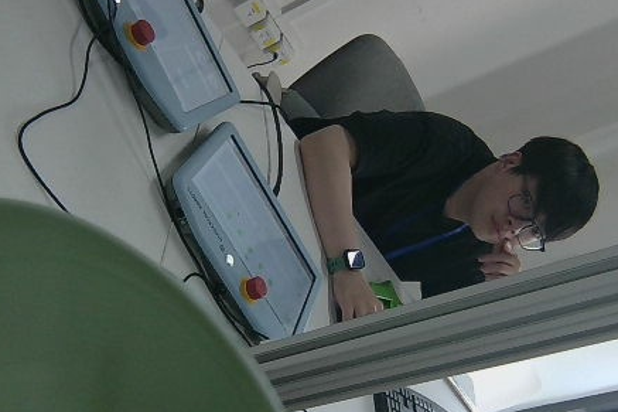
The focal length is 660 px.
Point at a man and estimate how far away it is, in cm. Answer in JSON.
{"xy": [449, 210], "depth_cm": 141.3}
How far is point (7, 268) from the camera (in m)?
0.21
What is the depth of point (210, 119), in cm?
97.1
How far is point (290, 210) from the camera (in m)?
1.13
